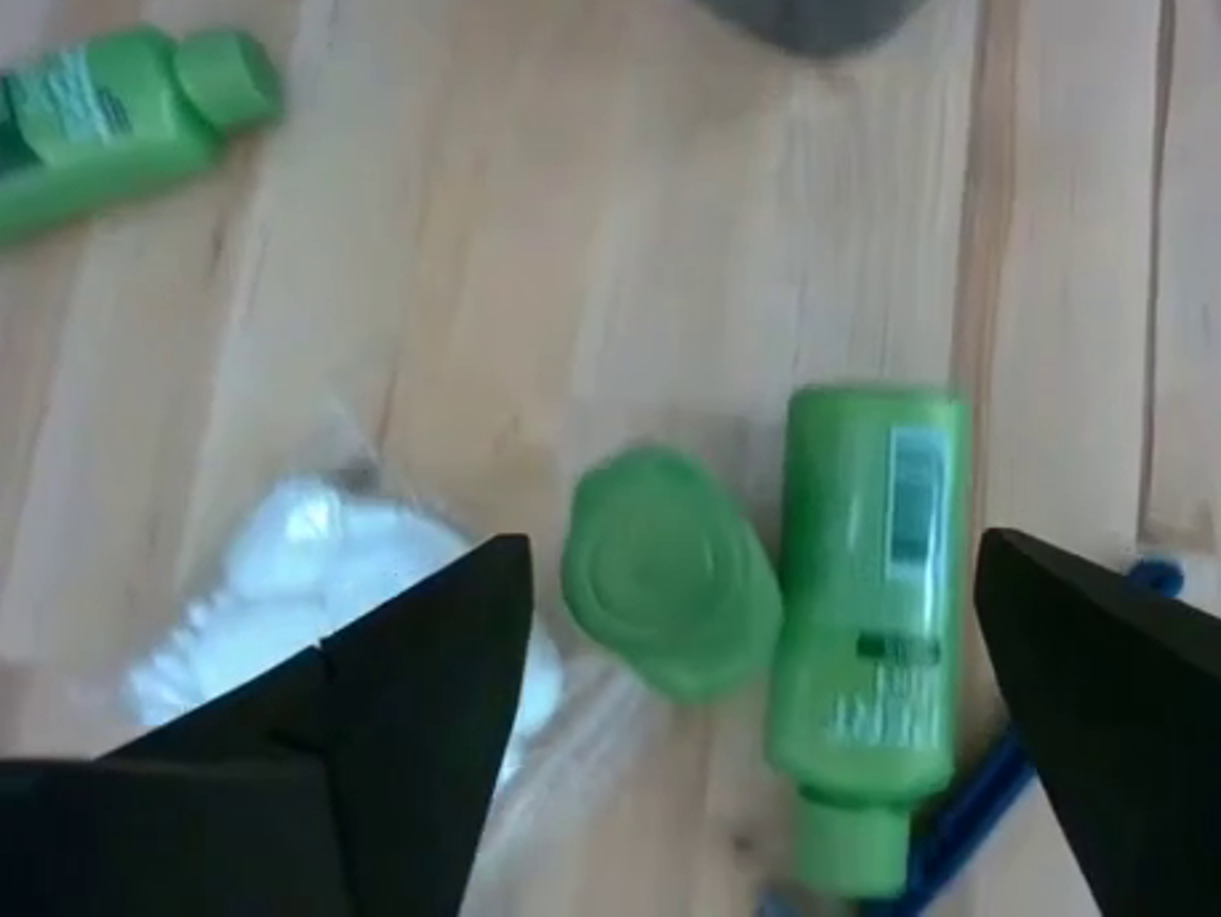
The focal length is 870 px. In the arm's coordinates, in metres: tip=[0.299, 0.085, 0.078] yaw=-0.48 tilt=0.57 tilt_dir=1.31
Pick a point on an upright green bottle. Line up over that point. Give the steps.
Upright green bottle: pixel (667, 569)
Going straight down, the gripper lands at: (776, 578)
Gap right in the picture ~ -0.013 m
Gap up in the picture ~ 0.000 m
Picture right, in the arm's axes = (cos(yaw), sin(yaw)) = (cos(-0.48), sin(-0.48)) = (0.887, -0.462)
Picture up, in the arm's axes = (-sin(yaw), cos(yaw)) = (0.462, 0.887)
Move = gap right * picture right + gap up * picture up = -0.013 * (0.887, -0.462) + 0.000 * (0.462, 0.887) = (-0.012, 0.006) m
Goal = tip + move = (0.299, 0.085) + (-0.012, 0.006) = (0.287, 0.091) m
Length of the move = sqrt((-0.012)**2 + 0.006**2) = 0.013 m
Lined up before the move (within 0.02 m)? 0.013 < 0.02, so yes
